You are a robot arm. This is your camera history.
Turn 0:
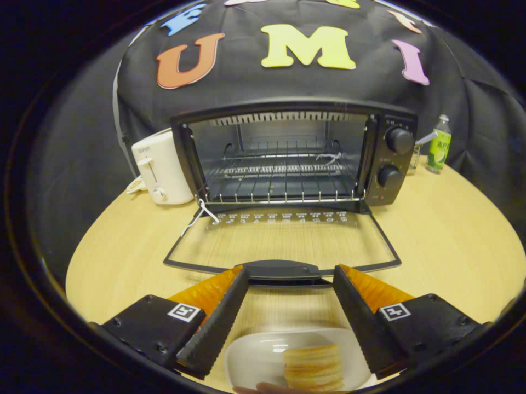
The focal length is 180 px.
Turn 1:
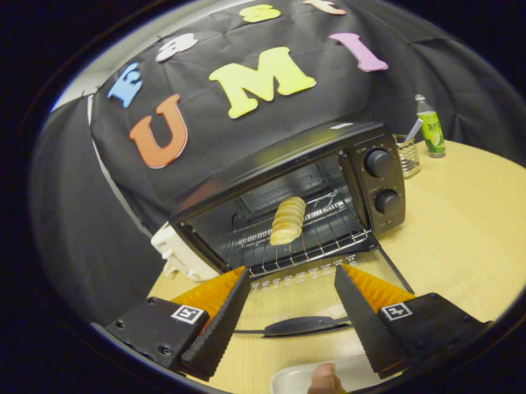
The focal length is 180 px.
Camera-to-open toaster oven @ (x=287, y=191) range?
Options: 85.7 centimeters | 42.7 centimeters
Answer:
42.7 centimeters
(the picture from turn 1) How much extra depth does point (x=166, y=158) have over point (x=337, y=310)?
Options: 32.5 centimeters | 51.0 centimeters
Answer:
51.0 centimeters
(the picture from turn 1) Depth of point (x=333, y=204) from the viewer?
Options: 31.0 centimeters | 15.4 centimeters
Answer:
31.0 centimeters
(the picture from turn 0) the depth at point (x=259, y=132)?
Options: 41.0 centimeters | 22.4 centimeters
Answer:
41.0 centimeters
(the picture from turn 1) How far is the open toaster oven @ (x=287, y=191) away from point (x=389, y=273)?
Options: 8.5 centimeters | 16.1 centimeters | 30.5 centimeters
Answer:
30.5 centimeters
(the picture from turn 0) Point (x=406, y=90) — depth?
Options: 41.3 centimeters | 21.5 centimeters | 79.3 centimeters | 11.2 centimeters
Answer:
41.3 centimeters
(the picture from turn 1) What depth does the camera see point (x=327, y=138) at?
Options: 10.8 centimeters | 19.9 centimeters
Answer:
19.9 centimeters
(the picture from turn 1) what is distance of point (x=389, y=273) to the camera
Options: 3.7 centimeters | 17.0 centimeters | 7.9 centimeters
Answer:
17.0 centimeters
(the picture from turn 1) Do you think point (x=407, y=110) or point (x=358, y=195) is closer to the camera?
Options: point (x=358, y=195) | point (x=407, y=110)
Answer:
point (x=358, y=195)
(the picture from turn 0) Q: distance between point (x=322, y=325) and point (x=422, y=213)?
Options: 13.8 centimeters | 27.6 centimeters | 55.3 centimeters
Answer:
27.6 centimeters
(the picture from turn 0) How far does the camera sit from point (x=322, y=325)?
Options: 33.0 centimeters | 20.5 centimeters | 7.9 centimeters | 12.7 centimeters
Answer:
12.7 centimeters
